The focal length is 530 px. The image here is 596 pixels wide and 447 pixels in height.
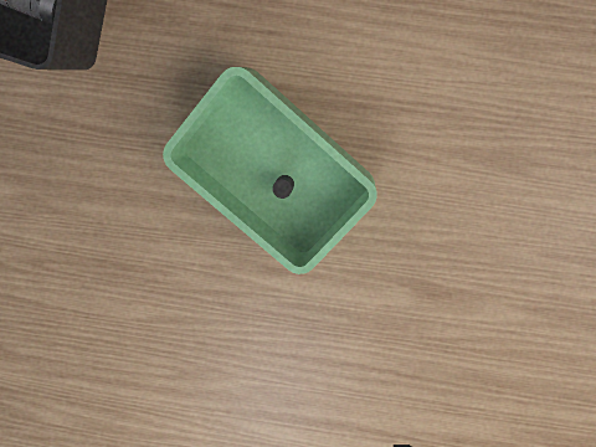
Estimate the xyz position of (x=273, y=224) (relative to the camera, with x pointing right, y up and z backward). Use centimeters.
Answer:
(-2.0, -0.1, -44.8)

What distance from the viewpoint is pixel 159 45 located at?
1.380 feet

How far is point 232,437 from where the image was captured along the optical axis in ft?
1.69

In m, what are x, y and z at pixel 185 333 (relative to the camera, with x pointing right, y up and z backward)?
(-0.103, -0.101, -0.488)

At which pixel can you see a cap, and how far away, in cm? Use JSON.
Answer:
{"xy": [283, 186], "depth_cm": 41.8}

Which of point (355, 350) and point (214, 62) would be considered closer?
point (214, 62)

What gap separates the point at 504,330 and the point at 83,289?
37.8 cm

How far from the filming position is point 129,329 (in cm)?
49.3

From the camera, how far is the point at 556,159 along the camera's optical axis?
1.360ft

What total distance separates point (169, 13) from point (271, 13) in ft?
0.26

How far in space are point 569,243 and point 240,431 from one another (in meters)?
0.34

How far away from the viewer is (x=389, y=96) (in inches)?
16.30

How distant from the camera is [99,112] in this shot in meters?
0.44

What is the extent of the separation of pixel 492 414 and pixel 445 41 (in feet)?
1.08

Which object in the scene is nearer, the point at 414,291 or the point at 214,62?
the point at 214,62

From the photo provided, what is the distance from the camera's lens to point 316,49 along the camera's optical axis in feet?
1.34

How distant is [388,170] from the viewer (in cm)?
43.0

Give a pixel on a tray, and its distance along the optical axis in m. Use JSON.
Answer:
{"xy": [256, 154], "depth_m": 0.434}
